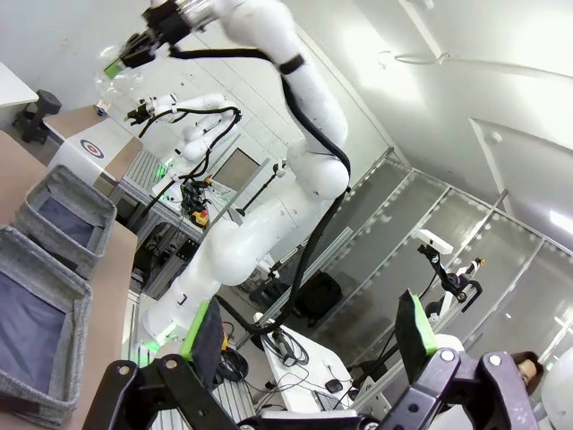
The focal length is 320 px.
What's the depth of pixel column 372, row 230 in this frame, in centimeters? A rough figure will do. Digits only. 368
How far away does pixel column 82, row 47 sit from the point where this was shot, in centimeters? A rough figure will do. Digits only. 250
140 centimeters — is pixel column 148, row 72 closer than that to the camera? Nope.
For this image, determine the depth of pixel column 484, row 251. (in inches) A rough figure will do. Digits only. 96
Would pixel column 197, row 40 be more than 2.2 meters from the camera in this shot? Yep.
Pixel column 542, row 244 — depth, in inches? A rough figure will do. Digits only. 80
